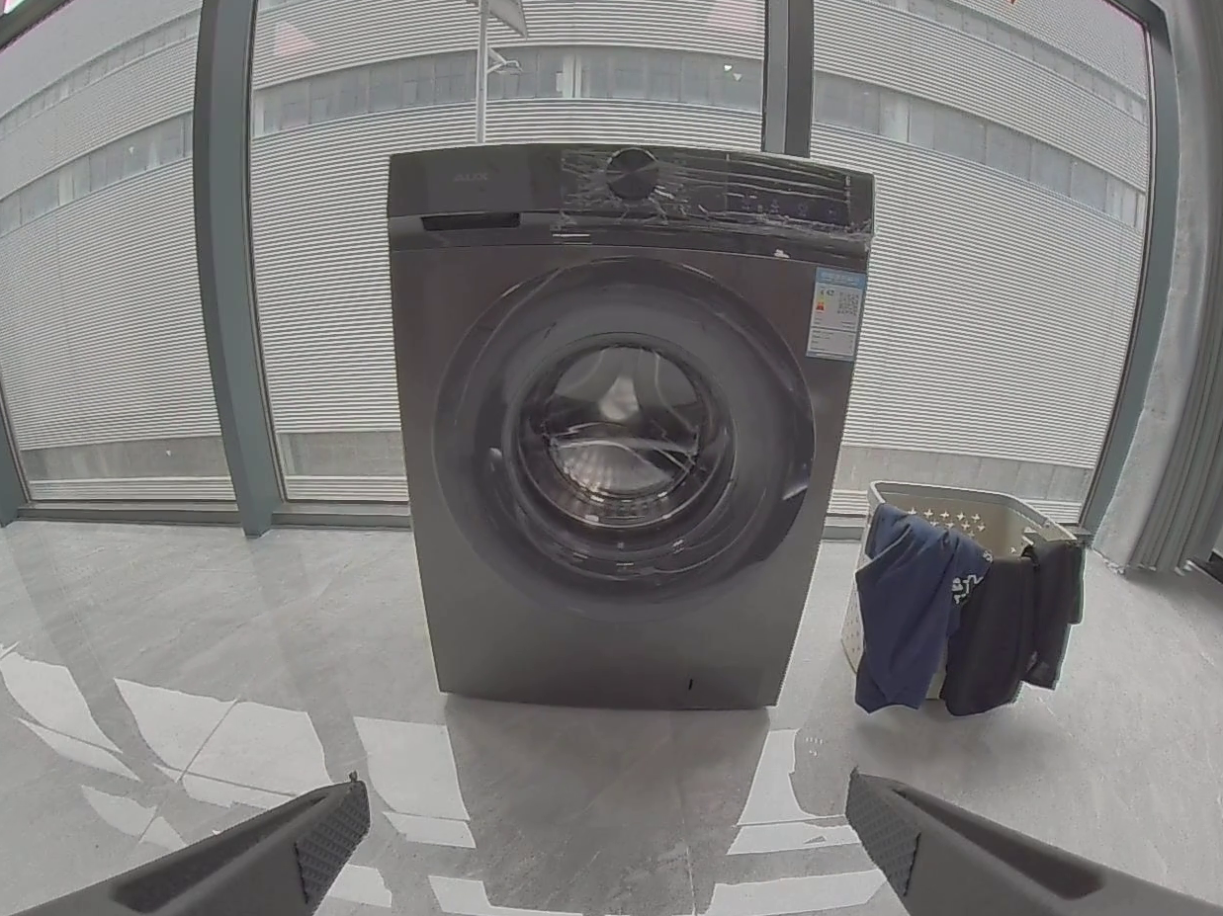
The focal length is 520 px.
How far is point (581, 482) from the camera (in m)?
0.691
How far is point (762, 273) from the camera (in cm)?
55.2
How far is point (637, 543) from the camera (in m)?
0.714
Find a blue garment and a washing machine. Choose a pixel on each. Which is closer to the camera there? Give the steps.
Blue garment: at (917, 574), depth: about 71.6 cm
Washing machine: at (627, 332), depth: about 58.1 cm
Depths: 58.1 < 71.6
Closer to the camera: washing machine
